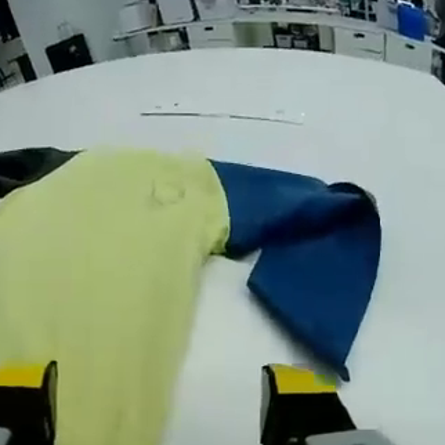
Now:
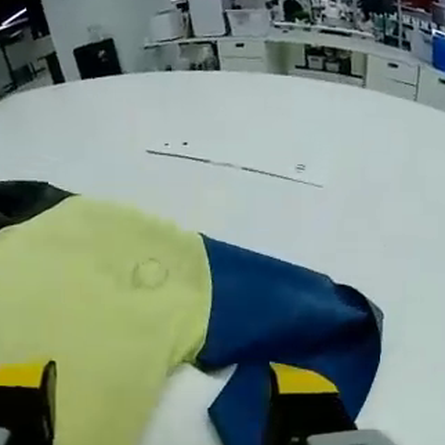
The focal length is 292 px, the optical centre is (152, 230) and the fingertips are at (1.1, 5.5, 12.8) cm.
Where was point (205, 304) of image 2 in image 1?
[223, 208]
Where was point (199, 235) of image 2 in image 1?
[207, 160]
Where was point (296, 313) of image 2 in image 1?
[302, 203]
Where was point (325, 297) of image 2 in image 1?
[324, 192]
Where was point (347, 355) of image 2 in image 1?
[354, 232]
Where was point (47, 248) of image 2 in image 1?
[63, 195]
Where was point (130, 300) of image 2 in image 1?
[152, 217]
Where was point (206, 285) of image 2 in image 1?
[221, 194]
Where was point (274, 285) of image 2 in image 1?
[278, 187]
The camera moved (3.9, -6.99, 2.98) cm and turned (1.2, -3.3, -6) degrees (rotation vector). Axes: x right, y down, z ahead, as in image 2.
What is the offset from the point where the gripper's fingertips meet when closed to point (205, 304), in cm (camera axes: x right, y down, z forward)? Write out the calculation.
In image 1: (223, 208)
Lens distortion: small
Corrected for the turn = (223, 208) rotated by (-1.2, 3.3, 6) degrees = (243, 222)
Parallax in y = 222 − 304 = -82 px
Pixels from centre = 222 − 230 = -8 px
Depth = (focal length × move down − pixels from centre × move ahead) ÷ parallax = (292 × (-6.99) − (-8) × 2.98) ÷ (-82) = (-2041.08 − (-23.84)) ÷ (-82) = -2017.24 ÷ (-82) = 24.6 cm
Right of the camera ≈ 4.6 cm
Down from the camera ≈ 6.5 cm
From the fingertips = (right, down, depth) − fingertips = (4.6, 6.5, 24.6) − (1.1, 5.5, 12.8) = (3.5, 1.0, 11.8) cm
Between the fingers? no
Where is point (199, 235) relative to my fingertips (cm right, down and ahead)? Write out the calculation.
In image 1: (207, 160)
Lens distortion: small
Corrected for the turn = (207, 160) rotated by (-1.2, 3.3, 6) degrees = (231, 173)
Parallax in y = 173 − 235 = -62 px
Pixels from centre = 173 − 230 = -57 px
Depth = (focal length × move down − pixels from centre × move ahead) ÷ parallax = (292 × (-6.99) − (-57) × 2.98) ÷ (-62) = (-2041.08 − (-169.86)) ÷ (-62) = -1871.22 ÷ (-62) = 30.2 cm
Right of the camera = (x − centre x) × depth ÷ focal length = (199 − 152) × 30.2 ÷ 292 = 4.9 cm
Down from the camera = (y − centre y) × depth ÷ focal length = (235 − 230) × 30.2 ÷ 292 = 0.5 cm
From the fingertips = (right, down, depth) − fingertips = (4.9, 0.5, 30.2) − (1.1, 5.5, 12.8) = (3.8, -5.0, 17.4) cm
Between the fingers? no
